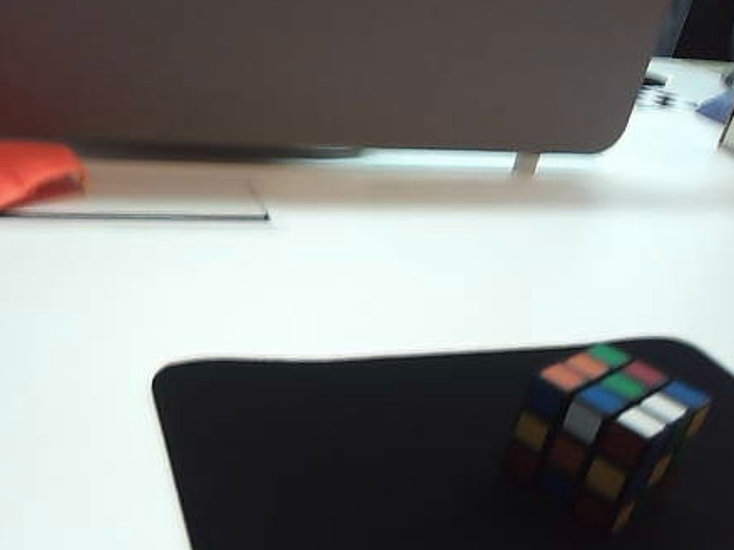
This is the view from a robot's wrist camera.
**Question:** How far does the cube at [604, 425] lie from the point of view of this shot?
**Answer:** 32.5 cm

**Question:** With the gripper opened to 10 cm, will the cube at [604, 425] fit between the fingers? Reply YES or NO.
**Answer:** YES

